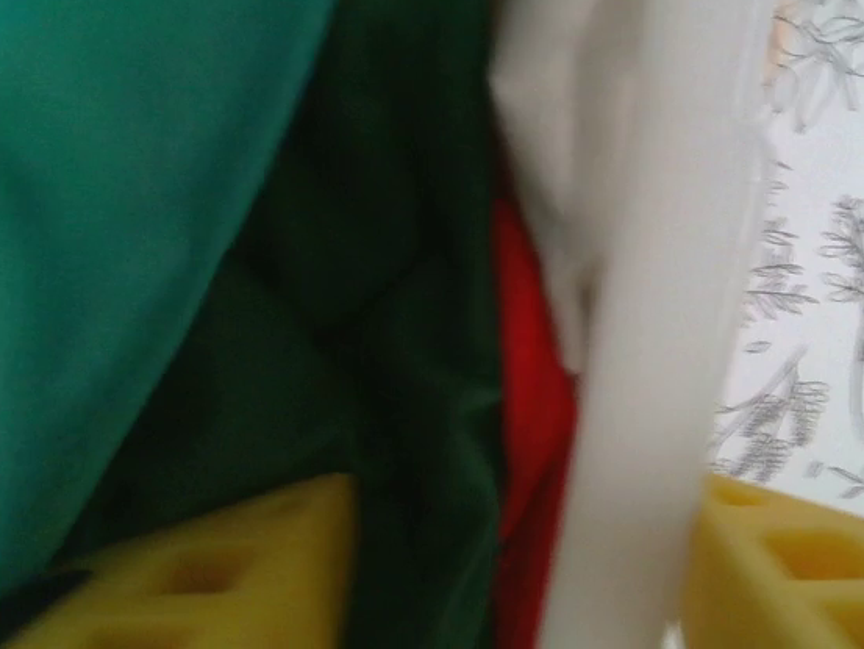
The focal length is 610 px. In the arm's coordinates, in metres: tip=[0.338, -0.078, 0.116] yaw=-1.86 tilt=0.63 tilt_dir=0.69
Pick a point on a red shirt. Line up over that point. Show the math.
Red shirt: pixel (528, 369)
Where the gripper would land: (506, 497)
Gap right in the picture ≈ 0.003 m
Gap up in the picture ≈ 0.021 m
Picture right, in the arm's axes = (cos(yaw), sin(yaw)) = (cos(-1.86), sin(-1.86)) = (-0.285, -0.958)
Picture up, in the arm's axes = (-sin(yaw), cos(yaw)) = (0.958, -0.285)
Move = gap right × picture right + gap up × picture up = 0.003 × (-0.285, -0.958) + 0.021 × (0.958, -0.285) = (0.019, -0.009) m
Target = tip + move = (0.338, -0.078) + (0.019, -0.009) = (0.357, -0.087) m
Distance to move = √(0.019² + (-0.009)²) = 0.021 m
Lined up to begin with (within 0.02 m)? 0.021 ≥ 0.02, so no
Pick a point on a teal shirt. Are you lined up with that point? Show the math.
Teal shirt: pixel (132, 133)
Where the gripper would land: (506, 497)
Gap right in the picture ≈ -0.022 m
Gap up in the picture ≈ 0.054 m
Picture right, in the arm's axes = (cos(yaw), sin(yaw)) = (cos(-1.86), sin(-1.86)) = (-0.285, -0.958)
Picture up, in the arm's axes = (-sin(yaw), cos(yaw)) = (0.958, -0.285)
Move = gap right × picture right + gap up × picture up = -0.022 × (-0.285, -0.958) + 0.054 × (0.958, -0.285) = (0.058, 0.006) m
Target = tip + move = (0.338, -0.078) + (0.058, 0.006) = (0.396, -0.072) m
Distance to move = √(0.058² + 0.006²) = 0.058 m
Lined up (within 0.02 m)? 0.058 ≥ 0.02, so no
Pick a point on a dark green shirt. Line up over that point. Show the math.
Dark green shirt: pixel (382, 291)
Where the gripper would land: (506, 497)
Gap right in the picture ≈ -0.018 m
Gap up in the picture ≈ 0.032 m
Picture right, in the arm's axes = (cos(yaw), sin(yaw)) = (cos(-1.86), sin(-1.86)) = (-0.285, -0.958)
Picture up, in the arm's axes = (-sin(yaw), cos(yaw)) = (0.958, -0.285)
Move = gap right × picture right + gap up × picture up = -0.018 × (-0.285, -0.958) + 0.032 × (0.958, -0.285) = (0.036, 0.008) m
Target = tip + move = (0.338, -0.078) + (0.036, 0.008) = (0.374, -0.070) m
Distance to move = √(0.036² + 0.008²) = 0.037 m
Lined up to begin with (within 0.02 m)? 0.037 ≥ 0.02, so no
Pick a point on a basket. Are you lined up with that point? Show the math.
Basket: pixel (661, 291)
Where the gripper would land: (506, 497)
Gap right in the picture ≈ 0.023 m
Gap up in the picture ≈ 0.033 m
Picture right, in the arm's axes = (cos(yaw), sin(yaw)) = (cos(-1.86), sin(-1.86)) = (-0.285, -0.958)
Picture up, in the arm's axes = (-sin(yaw), cos(yaw)) = (0.958, -0.285)
Move = gap right × picture right + gap up × picture up = 0.023 × (-0.285, -0.958) + 0.033 × (0.958, -0.285) = (0.025, -0.031) m
Target = tip + move = (0.338, -0.078) + (0.025, -0.031) = (0.363, -0.109) m
Distance to move = √(0.025² + (-0.031)²) = 0.040 m
Lined up (within 0.02 m)? 0.040 ≥ 0.02, so no
